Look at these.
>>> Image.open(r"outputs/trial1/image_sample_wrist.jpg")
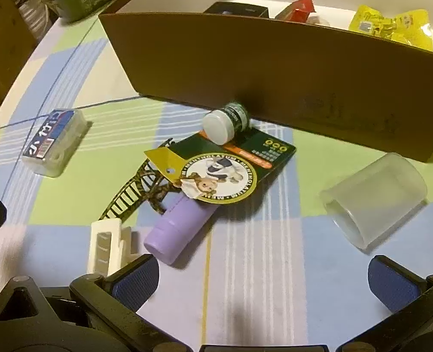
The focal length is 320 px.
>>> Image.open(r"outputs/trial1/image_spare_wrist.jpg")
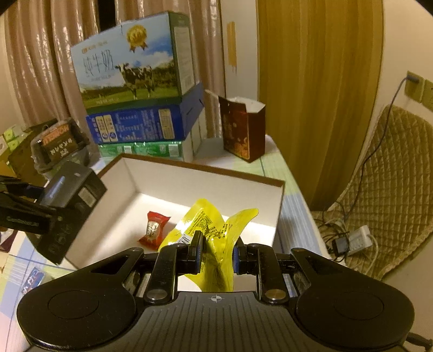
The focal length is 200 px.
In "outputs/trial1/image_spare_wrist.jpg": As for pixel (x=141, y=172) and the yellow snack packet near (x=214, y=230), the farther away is pixel (x=141, y=172).
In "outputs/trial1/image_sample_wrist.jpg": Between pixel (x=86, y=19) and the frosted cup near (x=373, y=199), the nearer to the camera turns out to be the frosted cup near (x=373, y=199).
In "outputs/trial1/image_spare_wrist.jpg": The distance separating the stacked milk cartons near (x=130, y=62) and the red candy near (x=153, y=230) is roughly 362 mm.
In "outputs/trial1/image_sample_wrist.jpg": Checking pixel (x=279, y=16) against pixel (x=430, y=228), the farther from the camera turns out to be pixel (x=279, y=16).
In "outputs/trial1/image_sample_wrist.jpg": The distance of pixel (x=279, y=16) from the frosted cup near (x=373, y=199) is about 298 mm.
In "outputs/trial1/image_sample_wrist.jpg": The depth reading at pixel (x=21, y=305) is 75 mm.
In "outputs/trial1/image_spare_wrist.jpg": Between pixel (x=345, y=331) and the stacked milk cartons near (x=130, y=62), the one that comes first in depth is pixel (x=345, y=331).
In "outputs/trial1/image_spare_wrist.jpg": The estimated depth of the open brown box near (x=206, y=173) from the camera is 372 mm.
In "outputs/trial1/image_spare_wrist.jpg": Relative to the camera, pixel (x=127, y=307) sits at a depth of 47 mm.
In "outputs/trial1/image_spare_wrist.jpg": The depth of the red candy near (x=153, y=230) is 378 mm.
